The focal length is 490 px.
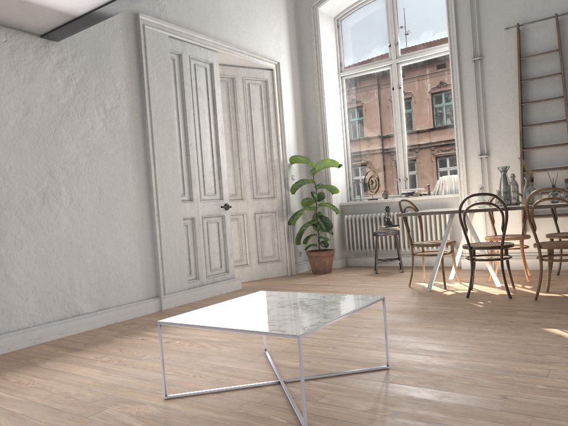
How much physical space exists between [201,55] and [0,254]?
10.1ft

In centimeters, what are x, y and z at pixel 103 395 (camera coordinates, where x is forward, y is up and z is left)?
(258, -93, 95)

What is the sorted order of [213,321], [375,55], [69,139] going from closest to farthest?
[213,321] → [69,139] → [375,55]

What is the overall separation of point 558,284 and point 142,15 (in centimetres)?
477

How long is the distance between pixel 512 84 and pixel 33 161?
506 centimetres

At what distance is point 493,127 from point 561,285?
2073 millimetres

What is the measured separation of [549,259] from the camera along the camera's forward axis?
13.1 feet

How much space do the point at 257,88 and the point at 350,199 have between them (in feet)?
7.16

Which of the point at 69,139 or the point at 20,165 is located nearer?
the point at 20,165

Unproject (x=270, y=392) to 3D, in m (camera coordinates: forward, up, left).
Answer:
(2.44, -0.87, 0.07)

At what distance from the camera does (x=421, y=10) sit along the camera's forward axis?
672cm

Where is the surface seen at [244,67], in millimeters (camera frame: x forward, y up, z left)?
(6489, 1970, 516)

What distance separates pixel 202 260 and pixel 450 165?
3556 mm

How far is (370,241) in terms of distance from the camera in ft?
22.6

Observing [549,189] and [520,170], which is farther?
[520,170]

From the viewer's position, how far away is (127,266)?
458 cm

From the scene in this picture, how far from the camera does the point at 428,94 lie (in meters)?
6.72

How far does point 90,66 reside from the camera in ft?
14.3

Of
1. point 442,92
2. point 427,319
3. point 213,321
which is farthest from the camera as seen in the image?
point 442,92

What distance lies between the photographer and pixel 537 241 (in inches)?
159

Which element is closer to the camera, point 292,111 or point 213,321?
point 213,321

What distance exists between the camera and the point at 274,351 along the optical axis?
124 inches

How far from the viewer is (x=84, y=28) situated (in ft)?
12.7
